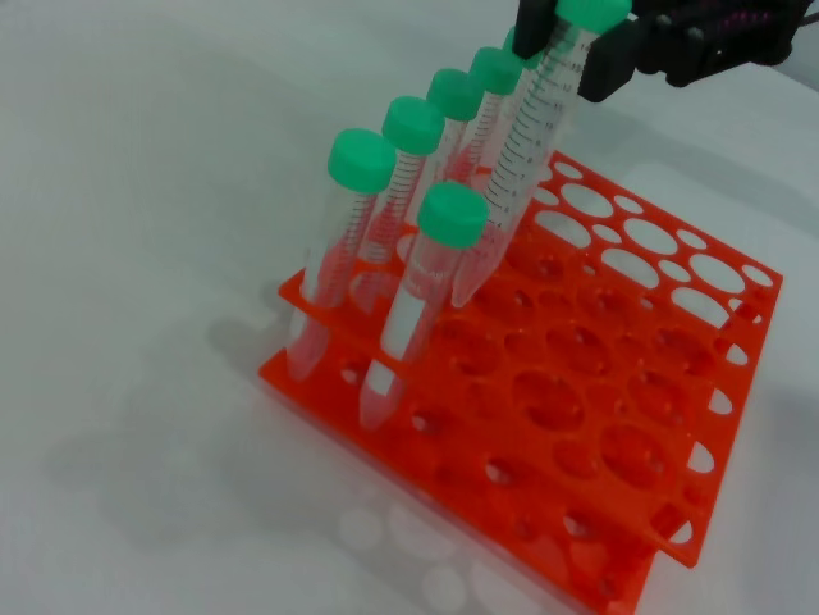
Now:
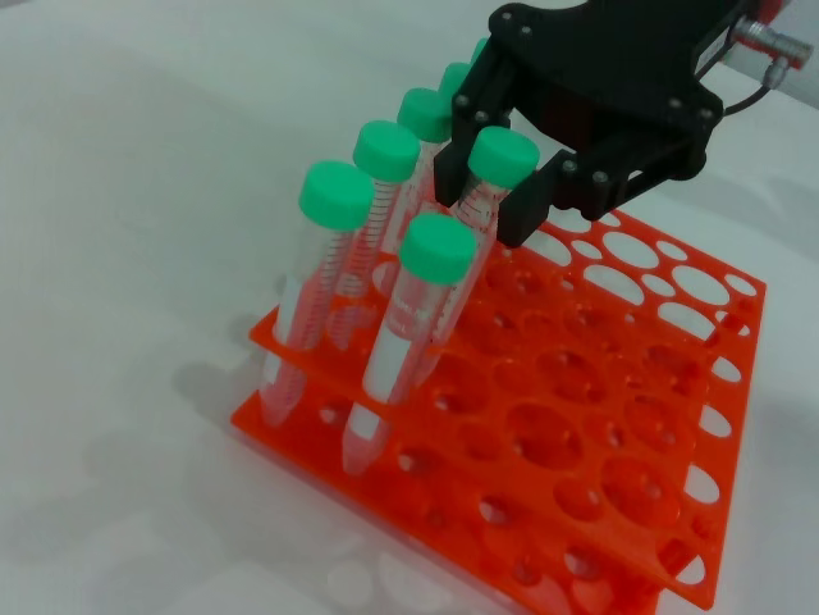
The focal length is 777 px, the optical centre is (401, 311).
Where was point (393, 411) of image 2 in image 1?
[407, 369]
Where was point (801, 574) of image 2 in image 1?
[798, 555]
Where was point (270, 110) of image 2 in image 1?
[310, 91]
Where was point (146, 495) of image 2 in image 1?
[177, 434]
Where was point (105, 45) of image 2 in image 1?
[158, 23]
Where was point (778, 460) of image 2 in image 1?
[785, 448]
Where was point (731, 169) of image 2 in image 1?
[763, 168]
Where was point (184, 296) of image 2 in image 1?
[221, 259]
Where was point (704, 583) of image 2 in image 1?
[690, 544]
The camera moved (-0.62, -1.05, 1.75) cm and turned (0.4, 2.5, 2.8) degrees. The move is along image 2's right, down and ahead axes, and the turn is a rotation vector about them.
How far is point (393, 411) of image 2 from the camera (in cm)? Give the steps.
In image 1: (407, 369)
Lens distortion: small
Corrected for the turn = (407, 369) rotated by (-0.4, -2.5, -2.8) degrees = (376, 375)
Disparity in y = 375 - 411 = -36 px
Pixels from centre = 375 - 311 = 64 px
Depth = (focal length * move down - pixels from centre * move ahead) / disparity = (777 * (-1.05) - 64 * 1.75) / (-36) = (-815.85 - 112) / (-36) = -927.85 / (-36) = 25.8 cm
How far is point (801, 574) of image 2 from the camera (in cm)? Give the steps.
In image 1: (798, 555)
Lens distortion: small
Corrected for the turn = (798, 555) rotated by (-0.4, -2.5, -2.8) degrees = (768, 537)
Disparity in y = 537 - 574 = -37 px
Pixels from centre = 537 - 311 = 226 px
Depth = (focal length * move down - pixels from centre * move ahead) / disparity = (777 * (-1.05) - 226 * 1.75) / (-37) = (-815.85 - 395.5) / (-37) = -1211.35 / (-37) = 32.7 cm
